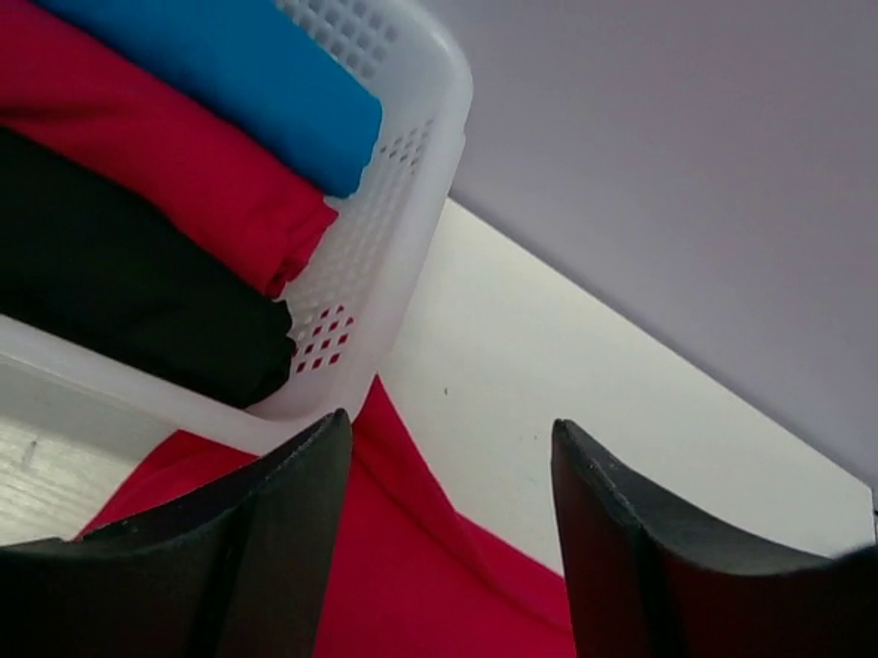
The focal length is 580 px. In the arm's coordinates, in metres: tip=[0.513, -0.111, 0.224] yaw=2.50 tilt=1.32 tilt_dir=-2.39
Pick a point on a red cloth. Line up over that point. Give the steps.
Red cloth: pixel (440, 620)
Where the gripper would land: (238, 510)
Gap right in the image ≈ 0.126 m
Gap up in the image ≈ -0.054 m
Image right, in the arm's axes = (cos(yaw), sin(yaw)) = (cos(2.50), sin(2.50)) = (-0.801, 0.598)
Image up, in the arm's axes = (-sin(yaw), cos(yaw)) = (-0.598, -0.801)
Move = gap right × image right + gap up × image up = 0.126 × (-0.801, 0.598) + (-0.054) × (-0.598, -0.801) = (-0.069, 0.119) m
Goal = tip + move = (0.513, -0.111) + (-0.069, 0.119) = (0.444, 0.008) m
Length of the move = √((-0.069)² + 0.119²) = 0.138 m
Lined up before the move (within 0.02 m)? 0.138 ≥ 0.02, so no
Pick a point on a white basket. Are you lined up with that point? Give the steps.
White basket: pixel (348, 300)
Where the gripper would land: (238, 510)
Gap right in the image ≈ 0.015 m
Gap up in the image ≈ 0.091 m
Image right, in the arm's axes = (cos(yaw), sin(yaw)) = (cos(2.50), sin(2.50)) = (-0.801, 0.598)
Image up, in the arm's axes = (-sin(yaw), cos(yaw)) = (-0.598, -0.801)
Move = gap right × image right + gap up × image up = 0.015 × (-0.801, 0.598) + 0.091 × (-0.598, -0.801) = (-0.066, -0.064) m
Goal = tip + move = (0.513, -0.111) + (-0.066, -0.064) = (0.447, -0.175) m
Length of the move = √((-0.066)² + (-0.064)²) = 0.092 m
Lined up (within 0.02 m)? 0.092 ≥ 0.02, so no
